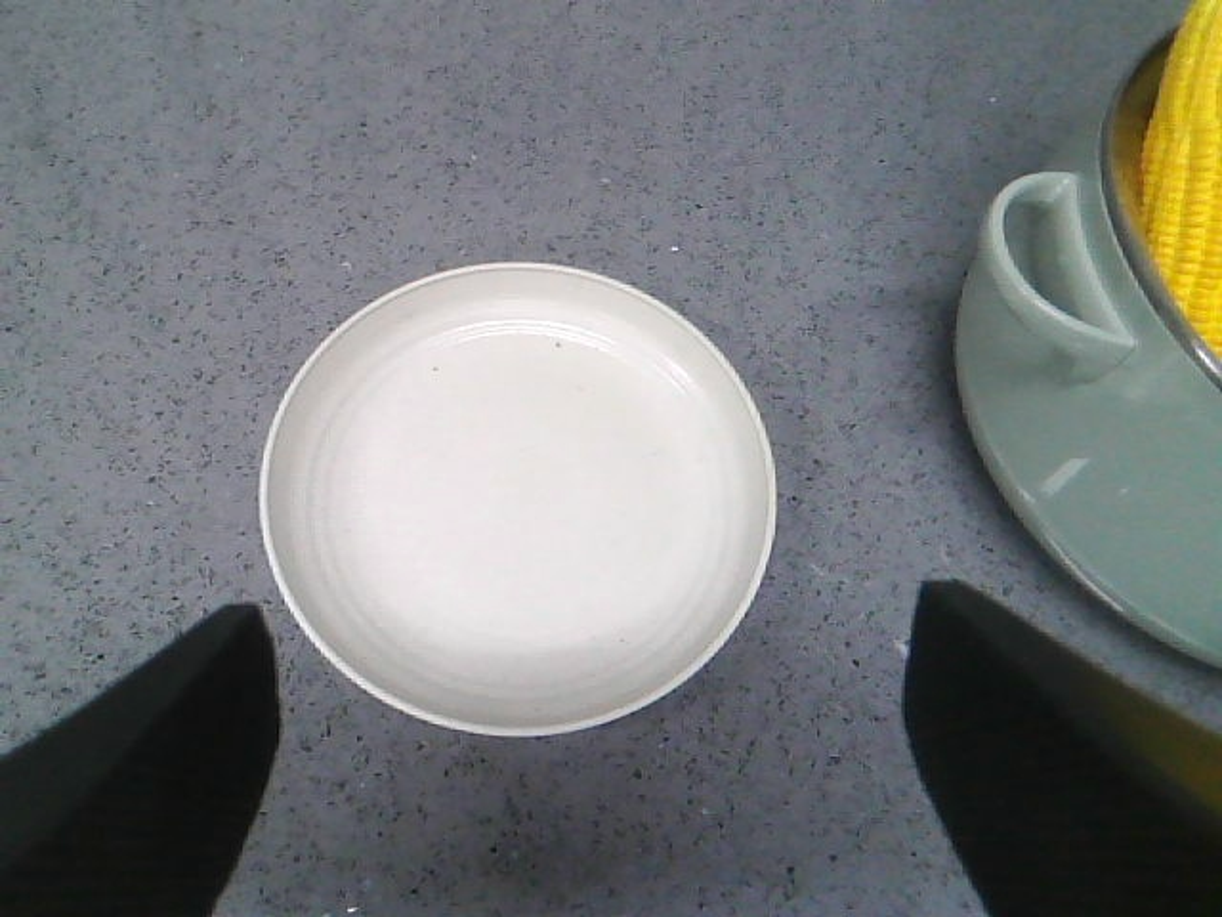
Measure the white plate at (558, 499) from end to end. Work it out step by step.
Physical size: about 19.0 cm
Opposite edges: (260, 499), (774, 499)
Size in pixels = 774 - 260 = 514 px
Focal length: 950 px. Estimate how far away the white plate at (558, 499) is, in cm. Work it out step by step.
Depth = focal length * physical size / size in pixels = 950 * 19.0 / 514 = 35.1 cm
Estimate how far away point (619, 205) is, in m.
0.464
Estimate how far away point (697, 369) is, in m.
0.395
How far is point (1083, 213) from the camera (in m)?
0.319
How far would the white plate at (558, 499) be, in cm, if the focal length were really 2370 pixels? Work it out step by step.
Depth = focal length * physical size / size in pixels = 2370 * 19.0 / 514 = 87.6 cm
